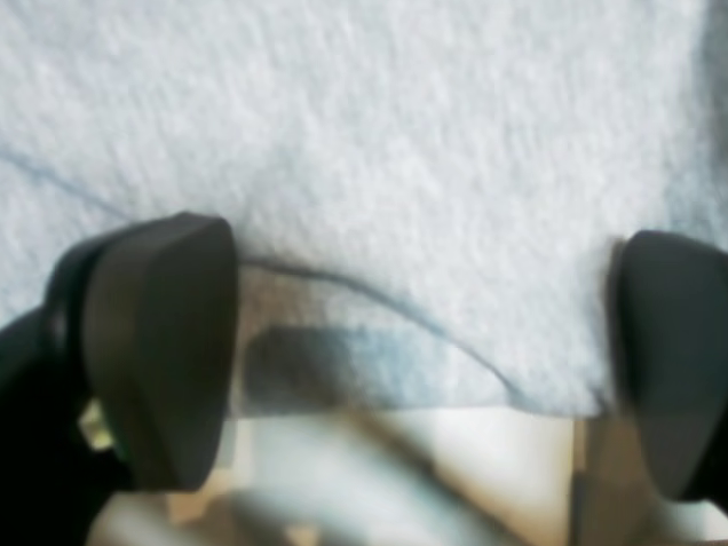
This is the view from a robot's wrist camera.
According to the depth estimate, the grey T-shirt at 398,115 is 11.9 centimetres from the camera.
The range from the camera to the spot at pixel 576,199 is 12.1 centimetres.
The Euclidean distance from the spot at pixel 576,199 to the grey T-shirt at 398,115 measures 3.8 centimetres.
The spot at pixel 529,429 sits 12.9 centimetres from the camera.
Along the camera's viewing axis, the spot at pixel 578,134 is 12.0 centimetres out.
